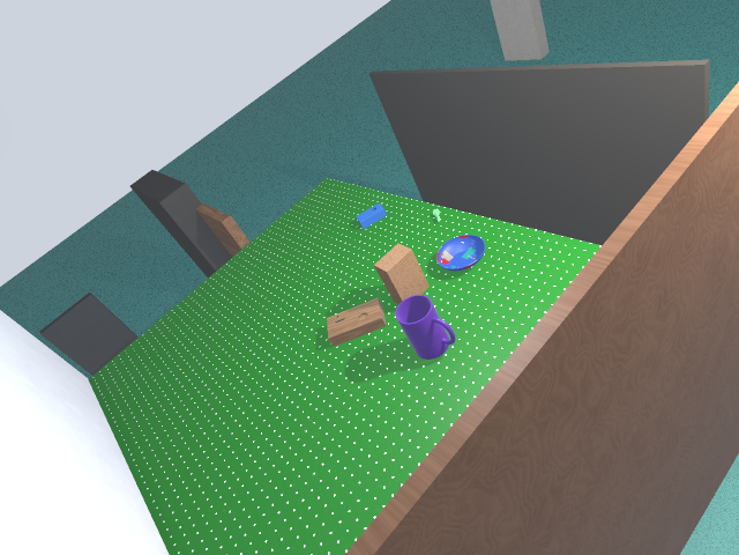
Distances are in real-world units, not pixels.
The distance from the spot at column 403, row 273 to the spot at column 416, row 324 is 19.1 centimetres.
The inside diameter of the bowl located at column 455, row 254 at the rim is 11.5 centimetres.
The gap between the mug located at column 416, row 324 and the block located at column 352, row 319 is 9.9 centimetres.
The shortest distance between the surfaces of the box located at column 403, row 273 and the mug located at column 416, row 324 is 9.9 centimetres.
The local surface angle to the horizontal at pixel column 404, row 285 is 90 deg.
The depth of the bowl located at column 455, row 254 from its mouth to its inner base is 2.7 centimetres.
